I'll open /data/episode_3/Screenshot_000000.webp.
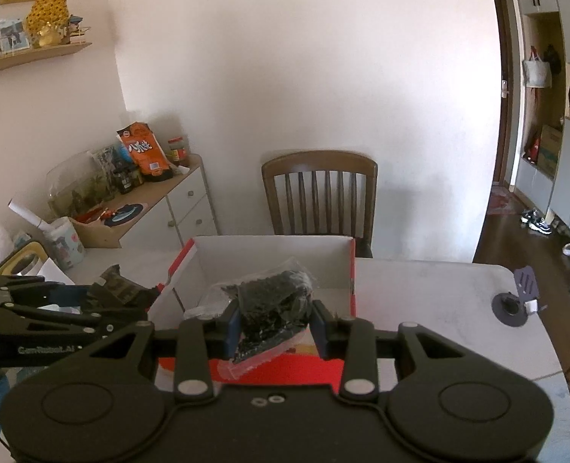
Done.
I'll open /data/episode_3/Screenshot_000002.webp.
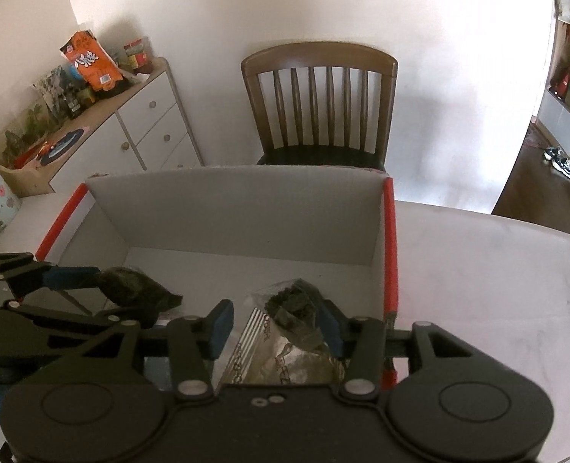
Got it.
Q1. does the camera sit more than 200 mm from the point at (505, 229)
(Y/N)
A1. Y

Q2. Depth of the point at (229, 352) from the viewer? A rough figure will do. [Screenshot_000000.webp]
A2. Approximately 92 mm

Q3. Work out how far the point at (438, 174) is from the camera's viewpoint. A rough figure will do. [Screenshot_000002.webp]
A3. Approximately 952 mm

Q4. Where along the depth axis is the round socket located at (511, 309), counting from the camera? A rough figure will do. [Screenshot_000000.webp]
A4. Approximately 358 mm

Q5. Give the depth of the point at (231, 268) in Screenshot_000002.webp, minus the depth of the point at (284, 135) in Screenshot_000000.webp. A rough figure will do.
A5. -795 mm

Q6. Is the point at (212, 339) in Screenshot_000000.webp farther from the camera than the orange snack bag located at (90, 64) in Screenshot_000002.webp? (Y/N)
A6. N

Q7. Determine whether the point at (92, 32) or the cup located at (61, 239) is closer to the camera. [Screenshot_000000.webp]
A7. The cup located at (61, 239)

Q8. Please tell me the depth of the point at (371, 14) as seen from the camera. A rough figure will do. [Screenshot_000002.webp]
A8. Approximately 577 mm

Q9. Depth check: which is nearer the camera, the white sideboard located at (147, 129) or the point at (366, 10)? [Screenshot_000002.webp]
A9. The point at (366, 10)

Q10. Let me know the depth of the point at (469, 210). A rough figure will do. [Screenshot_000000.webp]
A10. Approximately 1058 mm

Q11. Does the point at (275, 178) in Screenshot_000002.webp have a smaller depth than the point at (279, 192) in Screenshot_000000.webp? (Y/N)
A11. Y

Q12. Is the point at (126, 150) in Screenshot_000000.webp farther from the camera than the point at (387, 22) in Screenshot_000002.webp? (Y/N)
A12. Y

